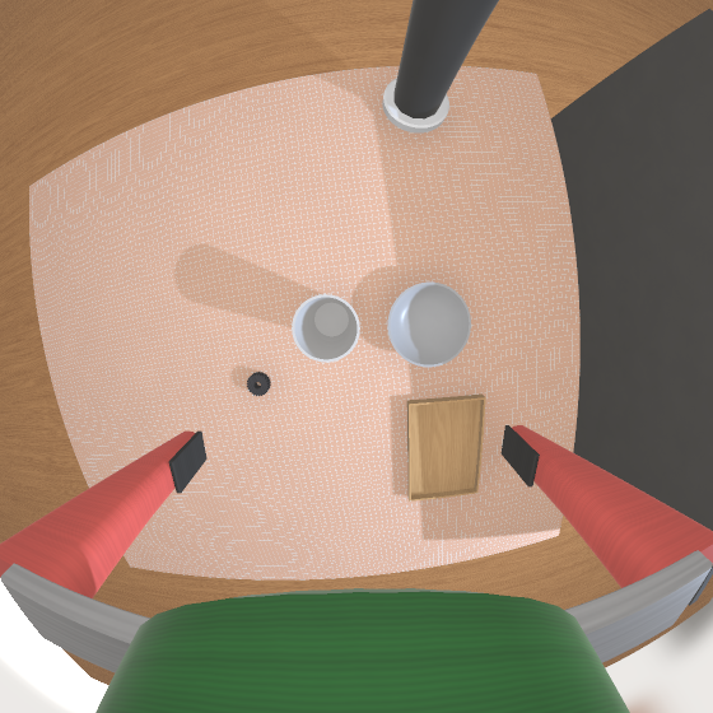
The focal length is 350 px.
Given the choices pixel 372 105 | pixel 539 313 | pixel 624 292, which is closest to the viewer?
pixel 372 105

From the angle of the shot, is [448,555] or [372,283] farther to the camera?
[448,555]

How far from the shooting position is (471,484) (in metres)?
0.504

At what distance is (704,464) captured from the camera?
0.306 meters

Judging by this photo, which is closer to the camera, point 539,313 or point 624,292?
point 539,313

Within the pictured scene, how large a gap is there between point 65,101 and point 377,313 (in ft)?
7.341

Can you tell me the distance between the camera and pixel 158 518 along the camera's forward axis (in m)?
0.529

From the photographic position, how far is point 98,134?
3.742ft

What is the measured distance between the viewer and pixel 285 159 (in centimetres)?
40.7

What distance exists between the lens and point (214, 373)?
46.9cm

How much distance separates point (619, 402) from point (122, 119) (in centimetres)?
213.1

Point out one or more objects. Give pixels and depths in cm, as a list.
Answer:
- tray (444, 446): 48.9 cm
- gear (254, 383): 45.6 cm
- cup (326, 327): 45.1 cm
- bowl (429, 324): 45.0 cm

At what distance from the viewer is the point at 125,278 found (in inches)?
17.24

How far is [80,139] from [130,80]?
0.393 metres

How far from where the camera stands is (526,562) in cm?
164.4

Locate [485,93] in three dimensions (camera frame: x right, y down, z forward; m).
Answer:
(0.188, -0.383, 0.381)

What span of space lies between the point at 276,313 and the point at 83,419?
0.427m

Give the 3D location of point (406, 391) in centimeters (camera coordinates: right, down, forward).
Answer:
(6.9, 4.8, 47.4)
